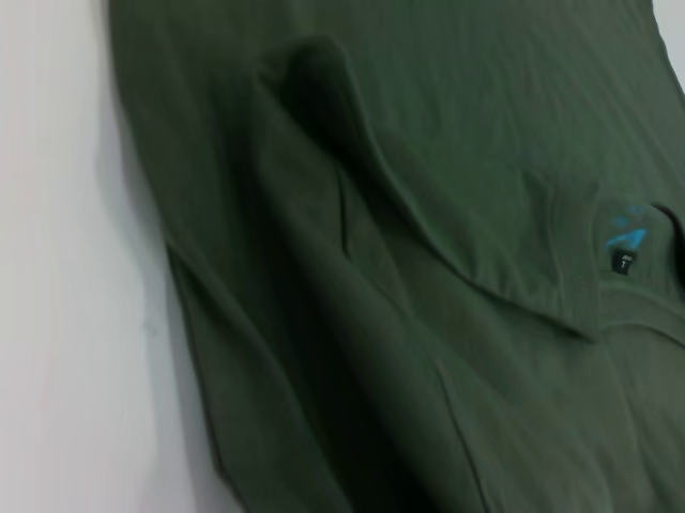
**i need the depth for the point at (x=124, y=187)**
Around 18.7 cm.

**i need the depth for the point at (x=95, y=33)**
Around 19.7 cm.

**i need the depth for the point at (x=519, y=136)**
Around 34.2 cm.

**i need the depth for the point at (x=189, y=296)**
Around 18.8 cm.

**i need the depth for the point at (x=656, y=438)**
Around 32.5 cm.

